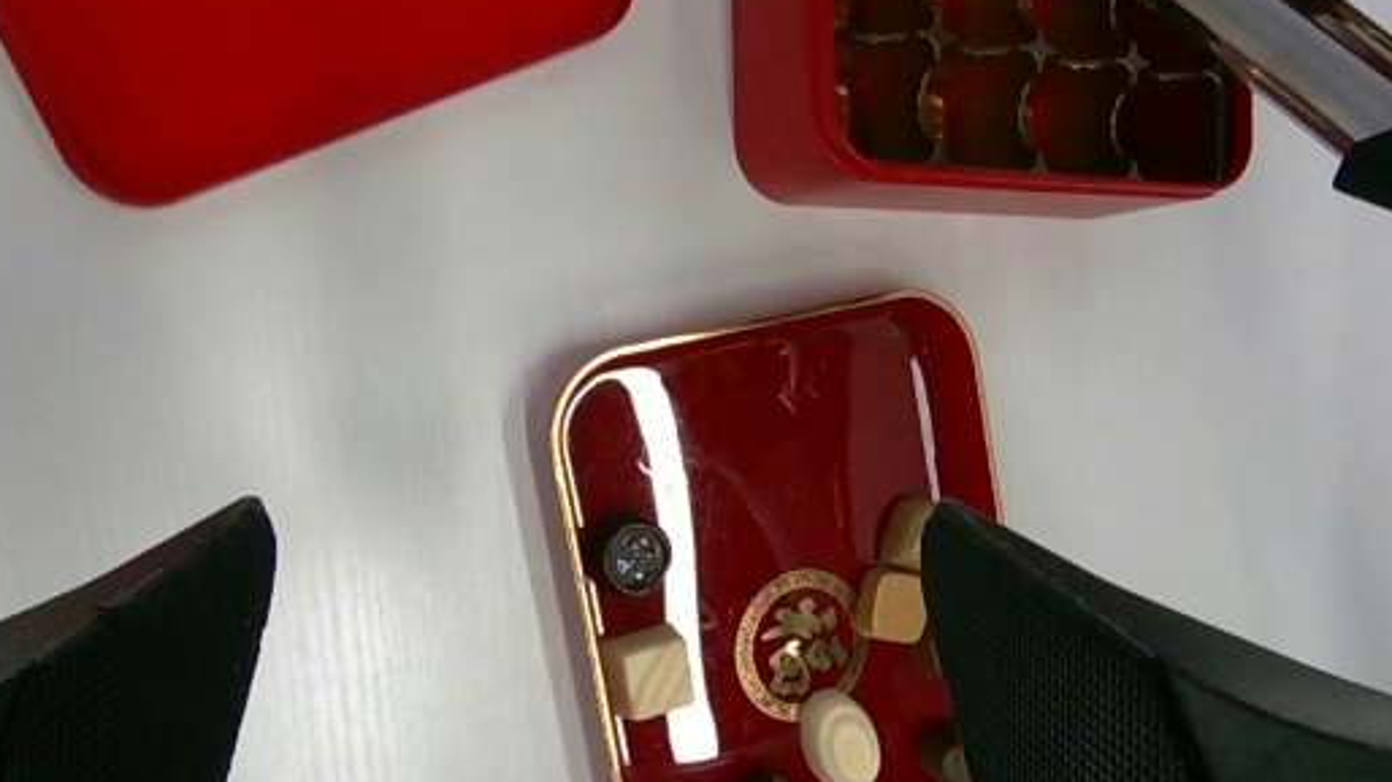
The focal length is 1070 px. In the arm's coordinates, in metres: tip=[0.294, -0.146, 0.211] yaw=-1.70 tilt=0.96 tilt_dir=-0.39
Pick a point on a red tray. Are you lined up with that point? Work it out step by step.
Red tray: at (770, 445)
Going straight down, the gripper lands at: (380, 481)
Gap right in the picture ≈ 0.137 m
Gap up in the picture ≈ 0.012 m
Picture right, in the arm's axes = (cos(yaw), sin(yaw)) = (cos(-1.70), sin(-1.70)) = (-0.129, -0.992)
Picture up, in the arm's axes = (-sin(yaw), cos(yaw)) = (0.992, -0.129)
Move = gap right * picture right + gap up * picture up = 0.137 * (-0.129, -0.992) + 0.012 * (0.992, -0.129) = (-0.006, -0.137) m
New position = tip + move = (0.294, -0.146) + (-0.006, -0.137) = (0.288, -0.283) m
Distance to move = sqrt((-0.006)^2 + (-0.137)^2) = 0.137 m
Lined up (within 0.02 m)? 0.137 >= 0.02, so no
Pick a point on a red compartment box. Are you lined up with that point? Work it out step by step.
Red compartment box: at (981, 79)
Going straight down, the gripper lands at: (380, 481)
Gap right in the picture ≈ 0.194 m
Gap up in the picture ≈ 0.137 m
Picture right, in the arm's axes = (cos(yaw), sin(yaw)) = (cos(-1.70), sin(-1.70)) = (-0.129, -0.992)
Picture up, in the arm's axes = (-sin(yaw), cos(yaw)) = (0.992, -0.129)
Move = gap right * picture right + gap up * picture up = 0.194 * (-0.129, -0.992) + 0.137 * (0.992, -0.129) = (0.111, -0.210) m
New position = tip + move = (0.294, -0.146) + (0.111, -0.210) = (0.405, -0.356) m
Distance to move = sqrt(0.111^2 + (-0.210)^2) = 0.238 m
Lined up (within 0.02 m)? 0.238 >= 0.02, so no
